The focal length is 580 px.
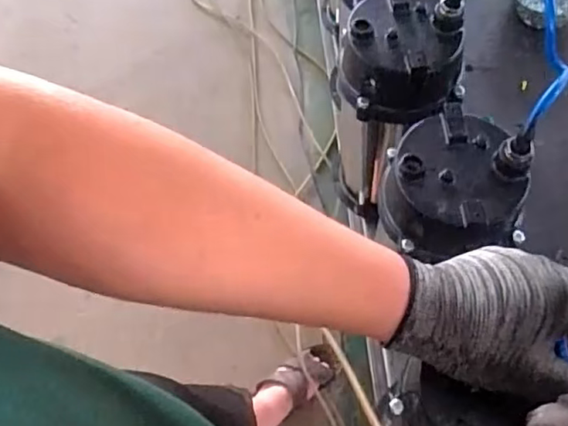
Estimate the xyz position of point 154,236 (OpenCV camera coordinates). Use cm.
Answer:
(-6.4, 1.2, 29.7)

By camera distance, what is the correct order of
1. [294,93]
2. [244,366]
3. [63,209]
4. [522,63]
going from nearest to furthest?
[63,209] → [522,63] → [244,366] → [294,93]

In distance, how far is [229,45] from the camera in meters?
1.921

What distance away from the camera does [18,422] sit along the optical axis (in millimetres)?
239

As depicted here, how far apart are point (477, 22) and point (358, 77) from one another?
40.3 centimetres

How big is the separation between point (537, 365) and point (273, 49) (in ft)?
5.508

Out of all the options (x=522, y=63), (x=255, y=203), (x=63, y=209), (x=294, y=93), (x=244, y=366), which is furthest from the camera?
(x=294, y=93)

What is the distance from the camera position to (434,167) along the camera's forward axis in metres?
0.464

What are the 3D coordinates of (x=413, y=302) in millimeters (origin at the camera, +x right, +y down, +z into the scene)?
(79, 54, 344)

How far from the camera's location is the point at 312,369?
4.463 feet

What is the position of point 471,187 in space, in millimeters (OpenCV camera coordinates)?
(153, -21, 460)

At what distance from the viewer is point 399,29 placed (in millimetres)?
536

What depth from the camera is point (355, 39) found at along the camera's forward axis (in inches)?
21.12

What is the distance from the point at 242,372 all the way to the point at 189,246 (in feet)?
3.674

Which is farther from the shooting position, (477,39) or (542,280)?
(477,39)

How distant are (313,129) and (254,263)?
1.488 meters

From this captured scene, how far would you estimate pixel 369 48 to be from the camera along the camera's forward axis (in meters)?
0.536

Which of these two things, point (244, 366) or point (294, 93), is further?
point (294, 93)

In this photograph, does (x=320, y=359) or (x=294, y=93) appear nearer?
(x=320, y=359)

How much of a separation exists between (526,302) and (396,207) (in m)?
0.165

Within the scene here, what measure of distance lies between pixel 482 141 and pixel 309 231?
20.9 cm

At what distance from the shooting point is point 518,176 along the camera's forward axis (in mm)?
452

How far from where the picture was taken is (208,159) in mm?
322
